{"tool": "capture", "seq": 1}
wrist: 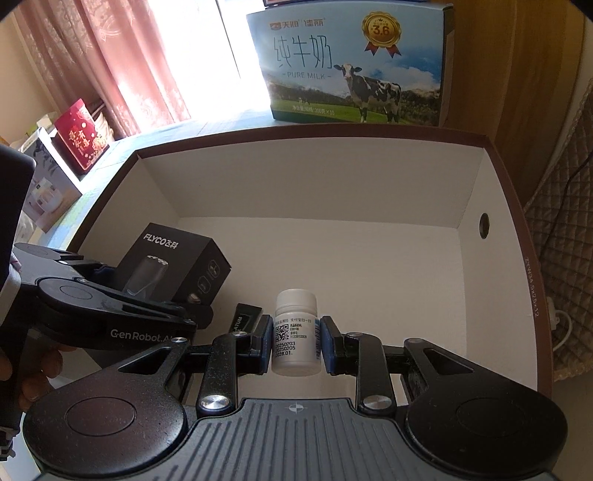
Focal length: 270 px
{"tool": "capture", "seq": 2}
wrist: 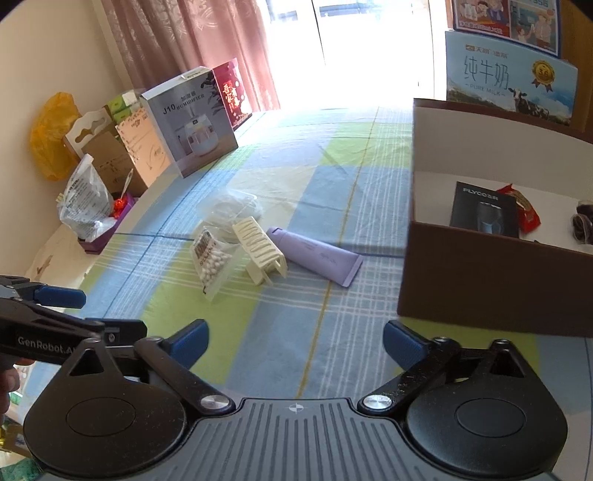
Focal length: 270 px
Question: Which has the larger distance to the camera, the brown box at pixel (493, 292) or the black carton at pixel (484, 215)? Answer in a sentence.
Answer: Measured from the camera, the farther of the brown box at pixel (493, 292) and the black carton at pixel (484, 215) is the black carton.

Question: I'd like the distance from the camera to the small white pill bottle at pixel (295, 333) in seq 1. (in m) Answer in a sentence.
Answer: The camera sees the small white pill bottle at pixel (295, 333) in seq 1 at a depth of 0.126 m.

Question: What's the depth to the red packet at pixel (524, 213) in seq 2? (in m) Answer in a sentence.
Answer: The camera is separated from the red packet at pixel (524, 213) in seq 2 by 0.252 m.

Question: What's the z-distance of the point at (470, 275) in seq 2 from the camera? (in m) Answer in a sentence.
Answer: In camera coordinates, the point at (470, 275) in seq 2 has a depth of 0.168 m.

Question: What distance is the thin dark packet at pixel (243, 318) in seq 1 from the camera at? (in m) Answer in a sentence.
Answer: The depth of the thin dark packet at pixel (243, 318) in seq 1 is 0.249 m.

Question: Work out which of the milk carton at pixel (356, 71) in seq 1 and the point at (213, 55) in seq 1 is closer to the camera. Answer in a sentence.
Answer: Between the milk carton at pixel (356, 71) in seq 1 and the point at (213, 55) in seq 1, the one more in the foreground is the milk carton at pixel (356, 71) in seq 1.

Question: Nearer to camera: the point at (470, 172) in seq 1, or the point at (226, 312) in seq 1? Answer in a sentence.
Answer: Measured from the camera, the closer of the point at (470, 172) in seq 1 and the point at (226, 312) in seq 1 is the point at (470, 172) in seq 1.

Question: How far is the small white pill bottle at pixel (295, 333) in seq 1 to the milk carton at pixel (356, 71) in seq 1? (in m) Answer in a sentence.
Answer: Measured point to point, the small white pill bottle at pixel (295, 333) in seq 1 and the milk carton at pixel (356, 71) in seq 1 are 0.329 m apart.

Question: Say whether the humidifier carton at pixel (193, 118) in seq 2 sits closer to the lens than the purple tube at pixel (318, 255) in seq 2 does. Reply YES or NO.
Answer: NO

